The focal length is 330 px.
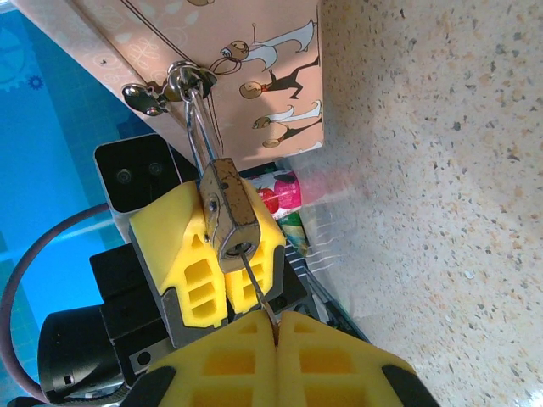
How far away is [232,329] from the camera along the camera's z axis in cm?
8.0

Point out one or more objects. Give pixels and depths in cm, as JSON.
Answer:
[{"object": "padlock", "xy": [230, 215], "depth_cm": 9.4}]

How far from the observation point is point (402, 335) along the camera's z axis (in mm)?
243

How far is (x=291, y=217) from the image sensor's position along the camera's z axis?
0.564 meters

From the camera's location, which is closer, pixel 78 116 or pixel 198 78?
pixel 198 78

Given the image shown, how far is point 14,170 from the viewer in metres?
0.690

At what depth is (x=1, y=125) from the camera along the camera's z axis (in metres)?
0.684

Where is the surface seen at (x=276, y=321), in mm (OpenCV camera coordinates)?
(1, 29, 84)

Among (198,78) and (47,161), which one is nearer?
(198,78)

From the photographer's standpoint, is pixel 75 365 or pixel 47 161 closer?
pixel 75 365

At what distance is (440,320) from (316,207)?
0.787 feet

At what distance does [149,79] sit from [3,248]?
78.7 centimetres

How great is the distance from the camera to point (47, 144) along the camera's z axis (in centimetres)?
69.5

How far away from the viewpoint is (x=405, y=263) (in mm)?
196

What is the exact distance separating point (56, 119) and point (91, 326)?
0.643 metres

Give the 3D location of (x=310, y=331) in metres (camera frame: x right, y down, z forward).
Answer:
(0.009, 0.030, 0.080)

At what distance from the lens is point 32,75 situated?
2.255 ft

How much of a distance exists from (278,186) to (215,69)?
1.111 ft
